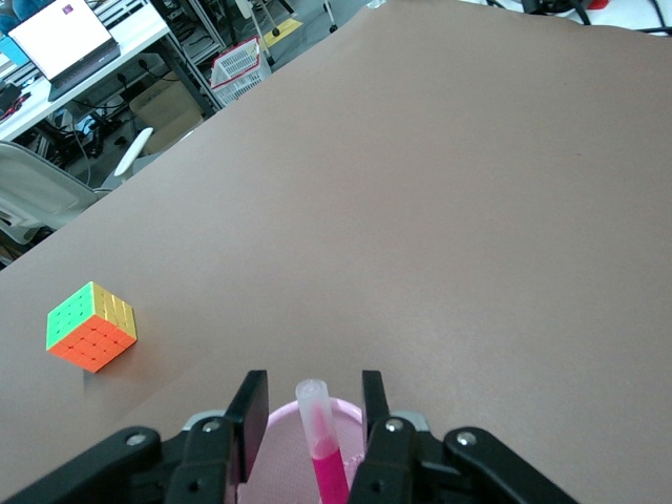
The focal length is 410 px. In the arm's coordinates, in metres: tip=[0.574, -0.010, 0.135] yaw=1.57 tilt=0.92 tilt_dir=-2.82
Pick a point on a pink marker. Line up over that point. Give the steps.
Pink marker: pixel (324, 453)
Going straight down, the gripper lands at: (406, 489)
Error right in the image ≈ -0.011 m
Error up in the image ≈ -0.005 m (measured parallel to the ground, though from here the point appears above the landing spot)
Image right, in the arm's axes = (cos(yaw), sin(yaw)) = (cos(1.57), sin(1.57)) = (0.001, 1.000)
Image up, in the arm's axes = (-sin(yaw), cos(yaw)) = (-1.000, 0.001)
Move = error right × image right + error up × image up = -0.011 × (0.001, 1.000) + (-0.005) × (-1.000, 0.001) = (0.005, -0.011) m
New position = tip + move = (0.574, -0.010) + (0.005, -0.011) = (0.579, -0.021) m
Length of the move = √(0.005² + (-0.011)²) = 0.012 m
Lined up before the move (within 0.02 m)? 0.012 < 0.02, so yes
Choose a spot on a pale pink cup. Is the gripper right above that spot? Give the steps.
Pale pink cup: pixel (279, 454)
Going straight down, the gripper lands at: (406, 489)
Error right in the image ≈ -0.050 m
Error up in the image ≈ 0.007 m
Image right, in the arm's axes = (cos(yaw), sin(yaw)) = (cos(1.57), sin(1.57)) = (0.001, 1.000)
Image up, in the arm's axes = (-sin(yaw), cos(yaw)) = (-1.000, 0.001)
Move = error right × image right + error up × image up = -0.050 × (0.001, 1.000) + 0.007 × (-1.000, 0.001) = (-0.007, -0.050) m
New position = tip + move = (0.574, -0.010) + (-0.007, -0.050) = (0.567, -0.060) m
Length of the move = √((-0.007)² + (-0.050)²) = 0.050 m
Lined up (within 0.02 m)? 0.050 ≥ 0.02, so no
